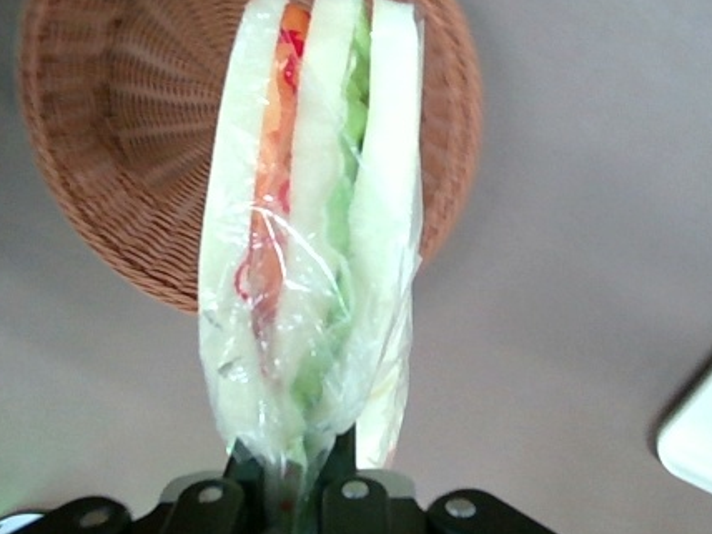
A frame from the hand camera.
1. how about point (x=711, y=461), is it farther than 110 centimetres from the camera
no
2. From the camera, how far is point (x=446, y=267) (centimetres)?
48.0 centimetres
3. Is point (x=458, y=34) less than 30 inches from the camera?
yes
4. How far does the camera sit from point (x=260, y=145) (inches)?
5.4 inches
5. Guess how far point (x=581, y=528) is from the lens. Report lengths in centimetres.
56.9 centimetres
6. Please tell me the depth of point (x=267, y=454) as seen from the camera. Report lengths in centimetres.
12.9 centimetres
